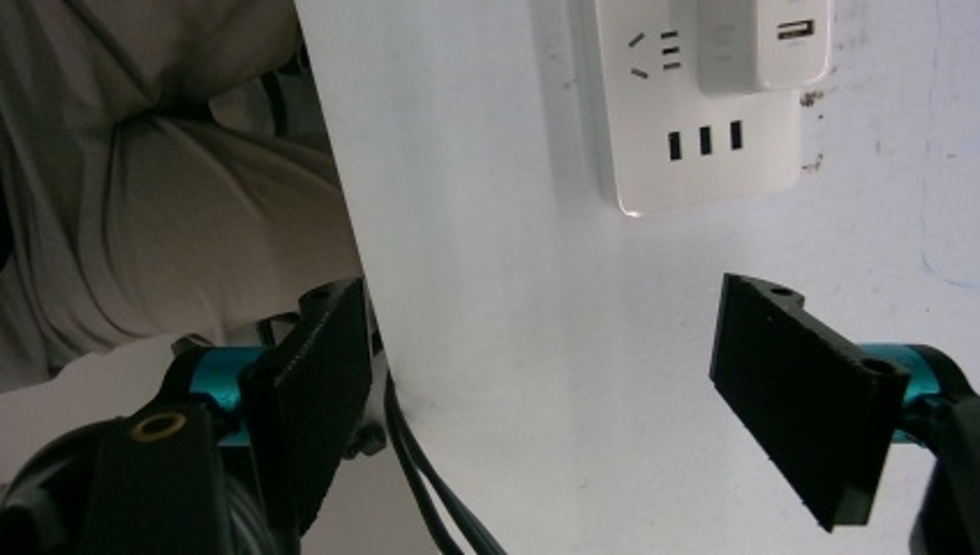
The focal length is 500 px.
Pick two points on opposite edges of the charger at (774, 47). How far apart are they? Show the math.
Real size ≈ 5.1 cm
Endpoints: (699, 47), (828, 47)
Apparent size = 828 - 699 = 129 px
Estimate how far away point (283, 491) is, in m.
0.07
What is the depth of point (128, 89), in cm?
39.1
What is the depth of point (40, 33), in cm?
33.9
